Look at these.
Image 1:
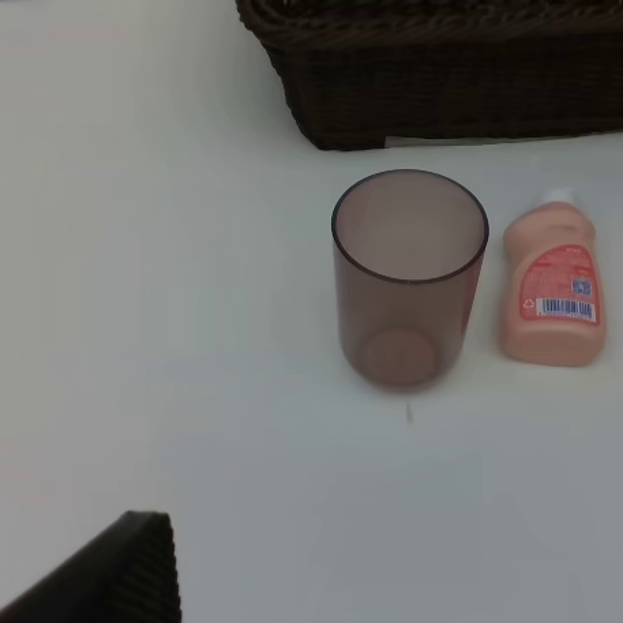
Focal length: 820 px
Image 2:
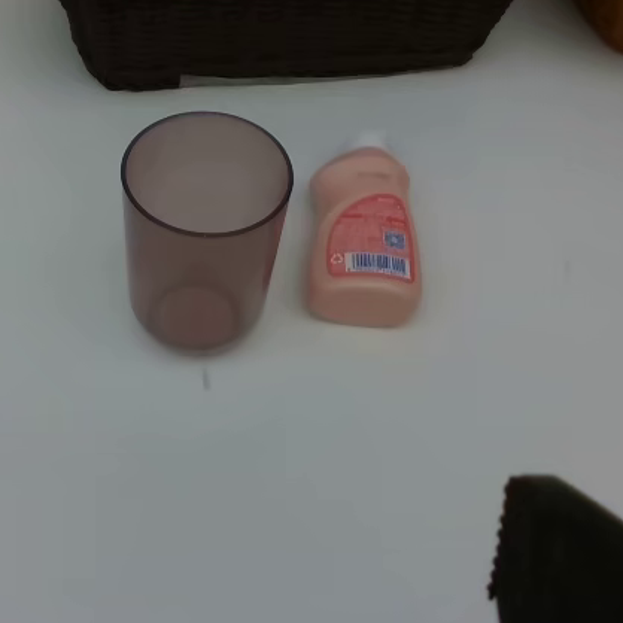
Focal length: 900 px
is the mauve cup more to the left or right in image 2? Left.
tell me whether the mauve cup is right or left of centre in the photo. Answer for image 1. Right.
